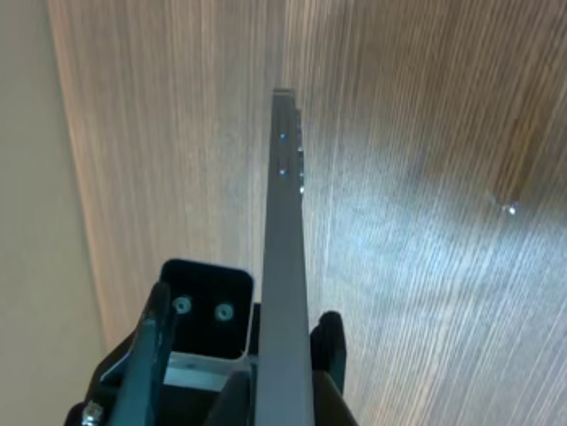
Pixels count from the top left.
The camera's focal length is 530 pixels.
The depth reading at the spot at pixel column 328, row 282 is 398 millimetres.
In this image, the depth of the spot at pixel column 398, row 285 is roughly 362 millimetres.
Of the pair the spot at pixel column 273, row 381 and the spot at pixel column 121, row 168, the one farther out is the spot at pixel column 121, row 168.
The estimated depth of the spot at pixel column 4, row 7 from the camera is 413 millimetres.
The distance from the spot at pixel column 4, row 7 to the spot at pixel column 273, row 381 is 444 millimetres.
